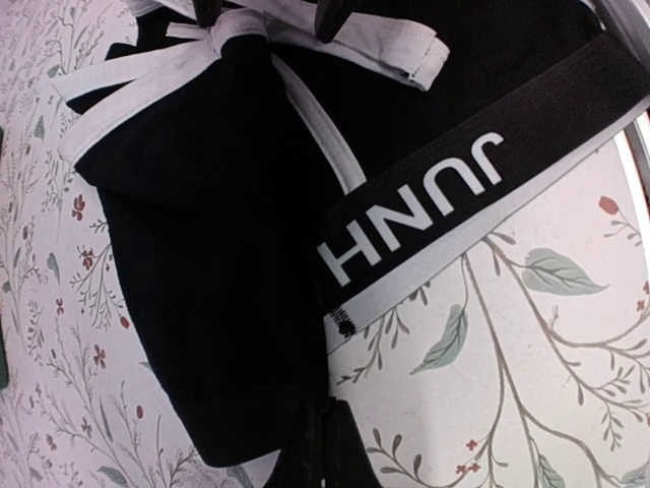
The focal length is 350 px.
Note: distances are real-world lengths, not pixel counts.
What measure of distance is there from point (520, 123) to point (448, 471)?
12.9 cm

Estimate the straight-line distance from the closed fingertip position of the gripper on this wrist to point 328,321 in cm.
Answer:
3.7

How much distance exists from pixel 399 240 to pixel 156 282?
0.320 ft

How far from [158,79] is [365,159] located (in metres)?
0.10

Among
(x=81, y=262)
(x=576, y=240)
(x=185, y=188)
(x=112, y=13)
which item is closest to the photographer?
(x=576, y=240)

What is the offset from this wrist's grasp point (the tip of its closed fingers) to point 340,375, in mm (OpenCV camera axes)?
(6, -2, 27)

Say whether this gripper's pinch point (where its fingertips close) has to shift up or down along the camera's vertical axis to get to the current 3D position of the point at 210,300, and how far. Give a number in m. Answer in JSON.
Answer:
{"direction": "up", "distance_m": 0.029}

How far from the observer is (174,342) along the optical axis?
0.417 ft

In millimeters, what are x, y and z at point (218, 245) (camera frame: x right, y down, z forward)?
(-39, 2, 128)

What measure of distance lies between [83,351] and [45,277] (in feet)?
0.23

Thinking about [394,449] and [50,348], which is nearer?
[394,449]

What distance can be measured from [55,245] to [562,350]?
28.5 cm

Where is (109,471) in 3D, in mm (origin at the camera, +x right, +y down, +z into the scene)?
(-139, 151, 161)

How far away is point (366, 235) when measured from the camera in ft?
0.39

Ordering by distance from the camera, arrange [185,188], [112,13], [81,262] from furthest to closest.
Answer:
1. [112,13]
2. [81,262]
3. [185,188]

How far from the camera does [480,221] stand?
0.11 metres

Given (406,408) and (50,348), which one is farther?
(50,348)

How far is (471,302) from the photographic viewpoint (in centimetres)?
10.8

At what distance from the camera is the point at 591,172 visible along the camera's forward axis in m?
0.10

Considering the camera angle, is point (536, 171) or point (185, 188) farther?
point (185, 188)

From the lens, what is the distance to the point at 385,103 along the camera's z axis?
121 millimetres

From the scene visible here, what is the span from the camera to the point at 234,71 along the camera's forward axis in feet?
0.41

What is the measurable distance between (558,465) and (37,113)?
42.3 cm

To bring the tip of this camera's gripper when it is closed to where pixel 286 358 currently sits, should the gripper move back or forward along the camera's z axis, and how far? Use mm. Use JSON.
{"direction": "forward", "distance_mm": 23}

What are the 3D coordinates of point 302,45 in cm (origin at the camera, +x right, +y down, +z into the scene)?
(-0.9, -8.3, 13.3)

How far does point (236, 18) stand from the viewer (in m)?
0.12

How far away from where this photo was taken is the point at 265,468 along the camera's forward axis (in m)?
0.13
